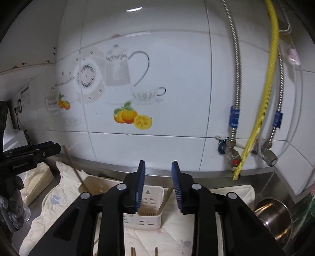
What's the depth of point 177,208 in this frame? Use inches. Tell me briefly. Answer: Seen from the camera, point 177,208 lies at a depth of 12.6 inches.
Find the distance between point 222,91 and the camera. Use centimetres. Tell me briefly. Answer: From where the picture was taken, point 222,91 is about 23.0 centimetres away.
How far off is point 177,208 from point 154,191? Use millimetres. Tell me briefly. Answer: Going straight from point 154,191 to point 177,208 covers 138 millimetres.
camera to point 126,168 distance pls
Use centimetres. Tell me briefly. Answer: Point 126,168 lies at roughly 35.1 centimetres from the camera.
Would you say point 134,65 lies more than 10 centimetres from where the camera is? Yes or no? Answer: yes
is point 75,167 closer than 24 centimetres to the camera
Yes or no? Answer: no
